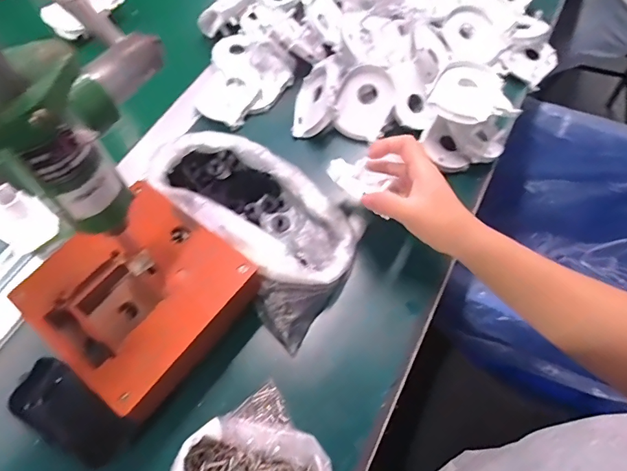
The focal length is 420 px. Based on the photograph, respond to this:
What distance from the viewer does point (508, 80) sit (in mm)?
561

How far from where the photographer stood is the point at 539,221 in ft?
3.031

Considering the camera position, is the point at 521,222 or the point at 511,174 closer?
the point at 511,174

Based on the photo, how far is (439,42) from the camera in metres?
0.531

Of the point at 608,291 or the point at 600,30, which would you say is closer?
the point at 608,291

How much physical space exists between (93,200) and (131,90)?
0.244 ft

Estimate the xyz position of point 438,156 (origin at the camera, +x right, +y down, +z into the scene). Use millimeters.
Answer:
(141, -89, 481)

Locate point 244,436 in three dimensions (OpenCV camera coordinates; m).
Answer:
(-0.052, 0.152, 0.323)

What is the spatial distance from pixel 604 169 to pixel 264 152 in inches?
25.02

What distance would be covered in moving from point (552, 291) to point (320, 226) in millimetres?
226

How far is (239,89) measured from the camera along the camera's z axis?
1.699 feet

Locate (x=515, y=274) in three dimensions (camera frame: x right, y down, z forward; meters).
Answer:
(0.180, 0.034, 0.378)

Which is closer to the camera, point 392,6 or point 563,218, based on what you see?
point 392,6

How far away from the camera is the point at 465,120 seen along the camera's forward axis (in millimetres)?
443

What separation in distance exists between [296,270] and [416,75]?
0.291 m

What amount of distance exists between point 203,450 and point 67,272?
0.190m

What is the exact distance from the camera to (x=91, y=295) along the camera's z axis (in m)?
0.371

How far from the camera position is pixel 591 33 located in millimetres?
967

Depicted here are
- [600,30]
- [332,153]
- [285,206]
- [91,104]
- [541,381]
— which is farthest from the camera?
[600,30]

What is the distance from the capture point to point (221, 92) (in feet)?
1.697

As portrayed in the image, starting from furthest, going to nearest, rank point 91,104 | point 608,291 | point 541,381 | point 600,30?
point 600,30 → point 541,381 → point 608,291 → point 91,104

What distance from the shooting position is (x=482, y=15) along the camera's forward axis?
0.538 metres

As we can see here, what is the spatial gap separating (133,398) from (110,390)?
18 millimetres
